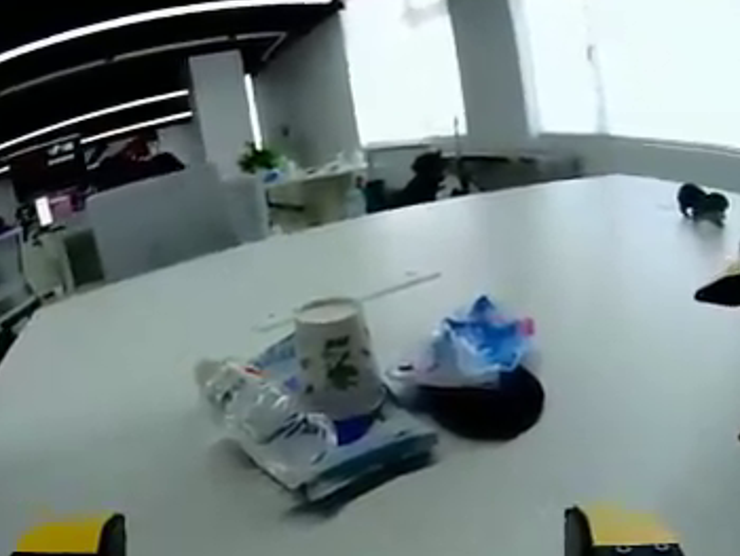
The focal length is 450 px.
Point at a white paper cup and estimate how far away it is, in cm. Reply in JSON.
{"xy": [341, 377], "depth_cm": 33.5}
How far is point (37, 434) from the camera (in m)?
0.409
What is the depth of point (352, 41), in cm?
395.2
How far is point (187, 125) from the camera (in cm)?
538.7
